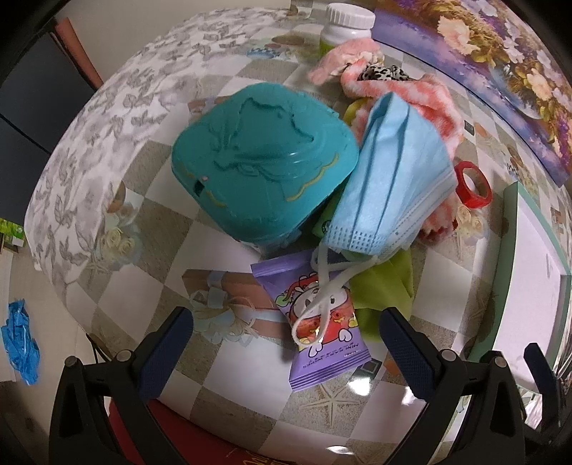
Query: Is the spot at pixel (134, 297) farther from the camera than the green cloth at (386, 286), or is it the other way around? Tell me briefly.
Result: The spot at pixel (134, 297) is farther.
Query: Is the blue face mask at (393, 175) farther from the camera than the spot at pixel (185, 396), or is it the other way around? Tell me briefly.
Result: The spot at pixel (185, 396) is farther.
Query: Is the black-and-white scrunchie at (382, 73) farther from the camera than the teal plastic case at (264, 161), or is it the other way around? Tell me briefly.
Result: The black-and-white scrunchie is farther.
